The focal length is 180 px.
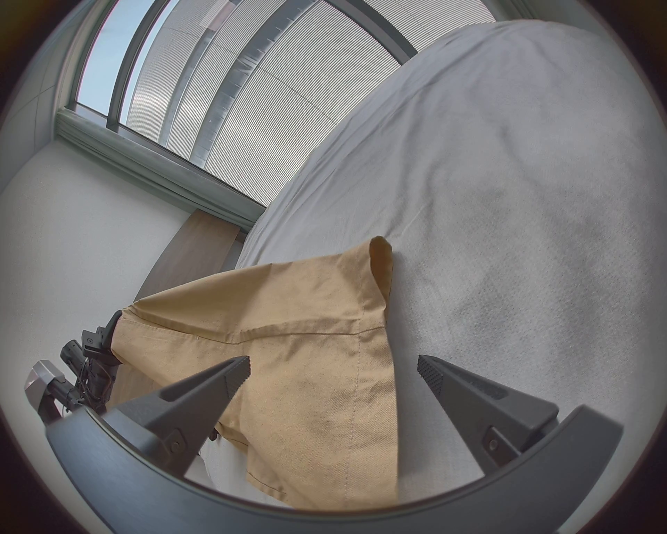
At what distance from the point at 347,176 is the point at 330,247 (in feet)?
0.546

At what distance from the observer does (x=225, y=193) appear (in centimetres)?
111.5

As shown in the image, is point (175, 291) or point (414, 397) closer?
point (414, 397)

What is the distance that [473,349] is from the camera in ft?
0.267

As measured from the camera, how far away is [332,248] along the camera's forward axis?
25.1 centimetres

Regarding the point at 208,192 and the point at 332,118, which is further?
the point at 208,192

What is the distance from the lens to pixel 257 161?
1.091 m

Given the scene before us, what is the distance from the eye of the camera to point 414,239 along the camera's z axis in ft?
0.483

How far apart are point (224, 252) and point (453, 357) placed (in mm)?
1366

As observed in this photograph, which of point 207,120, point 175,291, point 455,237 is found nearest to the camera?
point 455,237

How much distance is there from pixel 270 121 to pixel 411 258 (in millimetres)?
1265

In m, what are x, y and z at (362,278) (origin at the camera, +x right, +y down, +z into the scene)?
(0.022, 0.008, 0.136)

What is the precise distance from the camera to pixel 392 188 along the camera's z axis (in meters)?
0.200

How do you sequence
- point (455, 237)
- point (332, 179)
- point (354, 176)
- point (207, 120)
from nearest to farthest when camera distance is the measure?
point (455, 237) < point (354, 176) < point (332, 179) < point (207, 120)

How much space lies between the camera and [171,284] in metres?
0.820

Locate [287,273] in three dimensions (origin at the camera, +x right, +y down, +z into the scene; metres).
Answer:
(-0.062, 0.007, 0.243)

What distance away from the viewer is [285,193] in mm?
867

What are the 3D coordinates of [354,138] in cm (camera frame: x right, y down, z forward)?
(5.9, -35.1, 42.4)

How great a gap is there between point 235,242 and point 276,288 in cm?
126.3

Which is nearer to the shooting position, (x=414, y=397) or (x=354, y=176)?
(x=414, y=397)

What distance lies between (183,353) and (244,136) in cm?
129.3

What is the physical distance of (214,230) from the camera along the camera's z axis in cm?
118.8

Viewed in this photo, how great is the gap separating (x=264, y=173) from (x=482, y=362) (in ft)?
4.705
